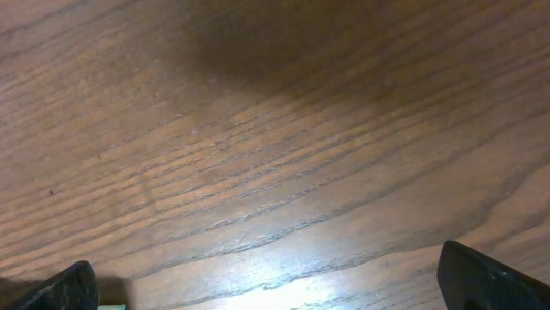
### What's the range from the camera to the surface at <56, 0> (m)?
Close to 0.183 metres.

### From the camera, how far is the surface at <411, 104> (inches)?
7.1 inches from the camera.

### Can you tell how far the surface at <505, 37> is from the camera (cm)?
I'd estimate 17.7 centimetres.

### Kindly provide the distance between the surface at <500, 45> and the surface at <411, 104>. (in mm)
roughly 53 millimetres

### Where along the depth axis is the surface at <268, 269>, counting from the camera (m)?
0.190 metres or so.

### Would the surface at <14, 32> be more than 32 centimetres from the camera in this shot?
No.

